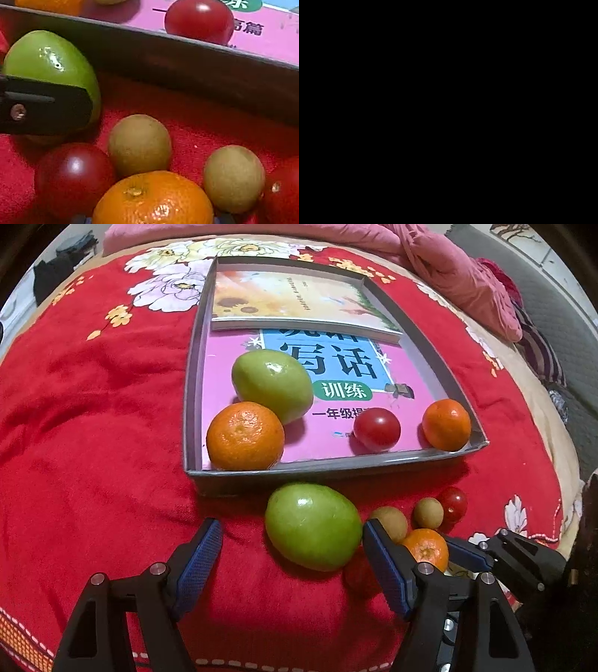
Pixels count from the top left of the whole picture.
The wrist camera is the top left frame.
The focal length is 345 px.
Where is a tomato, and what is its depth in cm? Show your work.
Location: (75, 180)
Endpoints: (47, 211), (97, 146)
Size in pixels = √((97 − 47)² + (211 − 146)²) = 82 px
True size ≈ 3.1 cm
Depth = focal length × true size / size in pixels = 345 × 3.1 / 82 = 13.0 cm
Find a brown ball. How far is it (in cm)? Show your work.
Location: (140, 144)
Endpoints: (107, 150), (170, 138)
Size in pixels = √((170 − 107)² + (150 − 138)²) = 64 px
True size ≈ 2.4 cm
Depth = focal length × true size / size in pixels = 345 × 2.4 / 64 = 12.9 cm
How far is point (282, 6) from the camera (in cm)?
17.2
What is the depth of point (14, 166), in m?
0.144
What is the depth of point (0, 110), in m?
0.090
